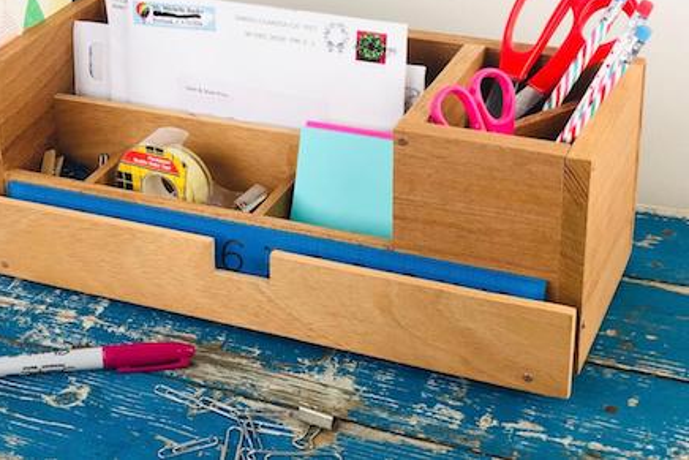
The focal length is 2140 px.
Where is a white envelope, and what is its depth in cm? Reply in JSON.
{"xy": [253, 62], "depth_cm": 130.5}
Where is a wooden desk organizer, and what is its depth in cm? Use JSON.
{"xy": [315, 293], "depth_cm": 121.2}
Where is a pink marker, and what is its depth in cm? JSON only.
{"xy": [79, 361], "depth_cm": 121.8}
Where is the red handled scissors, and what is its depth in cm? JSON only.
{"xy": [564, 49], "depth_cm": 123.9}
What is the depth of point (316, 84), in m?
1.291
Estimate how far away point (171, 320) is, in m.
1.263
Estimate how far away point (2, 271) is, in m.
1.318
